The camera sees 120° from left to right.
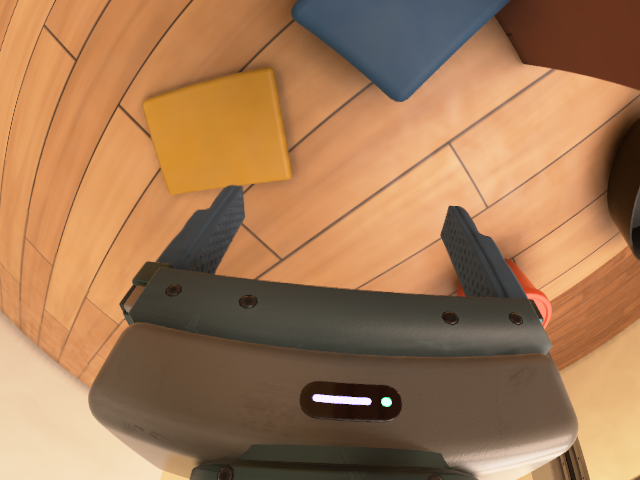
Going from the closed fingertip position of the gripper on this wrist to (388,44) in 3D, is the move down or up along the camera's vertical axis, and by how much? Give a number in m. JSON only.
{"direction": "up", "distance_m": 0.094}

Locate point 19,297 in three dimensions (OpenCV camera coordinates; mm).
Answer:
(-717, 137, 470)

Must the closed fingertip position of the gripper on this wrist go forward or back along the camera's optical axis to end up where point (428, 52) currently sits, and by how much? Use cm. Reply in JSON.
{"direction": "back", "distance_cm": 1.8}

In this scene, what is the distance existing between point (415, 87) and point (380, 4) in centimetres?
5.3

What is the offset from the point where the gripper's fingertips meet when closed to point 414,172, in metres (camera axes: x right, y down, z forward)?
(0.070, -0.044, 0.095)

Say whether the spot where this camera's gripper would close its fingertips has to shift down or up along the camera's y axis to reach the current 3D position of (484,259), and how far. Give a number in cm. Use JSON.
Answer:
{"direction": "down", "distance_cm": 2.4}

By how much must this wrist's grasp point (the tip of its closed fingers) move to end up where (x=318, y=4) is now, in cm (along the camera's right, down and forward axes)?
(-1.5, -11.4, -2.8)

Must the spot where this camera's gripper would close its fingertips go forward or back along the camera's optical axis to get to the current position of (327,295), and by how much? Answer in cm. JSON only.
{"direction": "back", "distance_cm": 8.7}

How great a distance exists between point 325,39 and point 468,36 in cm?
8.4

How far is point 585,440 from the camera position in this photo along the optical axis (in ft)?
4.573

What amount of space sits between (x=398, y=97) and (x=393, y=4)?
0.056 meters

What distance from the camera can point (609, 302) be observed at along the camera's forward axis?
1.516 m

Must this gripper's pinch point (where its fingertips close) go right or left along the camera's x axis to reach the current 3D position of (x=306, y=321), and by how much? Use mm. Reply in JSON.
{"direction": "left", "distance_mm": 17}

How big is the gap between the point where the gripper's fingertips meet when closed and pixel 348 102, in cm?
11.7

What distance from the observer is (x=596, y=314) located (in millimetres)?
1588

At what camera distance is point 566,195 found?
0.249 metres

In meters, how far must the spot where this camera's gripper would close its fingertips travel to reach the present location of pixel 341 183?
0.114

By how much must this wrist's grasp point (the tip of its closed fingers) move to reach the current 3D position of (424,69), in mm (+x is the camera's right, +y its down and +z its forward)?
(46, -82, -12)

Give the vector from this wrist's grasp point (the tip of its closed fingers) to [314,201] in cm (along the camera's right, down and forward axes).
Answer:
(-1.9, -2.0, 12.0)

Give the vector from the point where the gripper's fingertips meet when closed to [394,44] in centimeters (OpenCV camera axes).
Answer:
(2.8, -9.4, -1.8)
